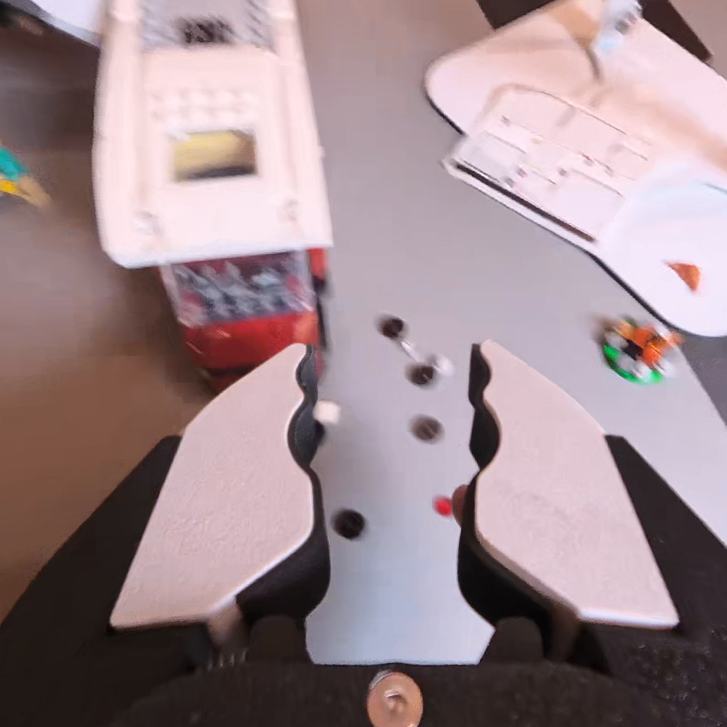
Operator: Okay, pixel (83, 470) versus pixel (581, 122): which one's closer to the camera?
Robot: Pixel (83, 470).
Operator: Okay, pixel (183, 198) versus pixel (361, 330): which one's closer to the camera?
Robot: Pixel (183, 198).
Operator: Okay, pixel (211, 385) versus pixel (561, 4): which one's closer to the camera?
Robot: Pixel (211, 385).
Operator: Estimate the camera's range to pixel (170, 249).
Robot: About 6 inches.
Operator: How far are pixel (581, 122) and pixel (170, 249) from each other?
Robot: About 9 inches.
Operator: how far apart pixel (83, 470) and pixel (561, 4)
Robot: About 15 inches.
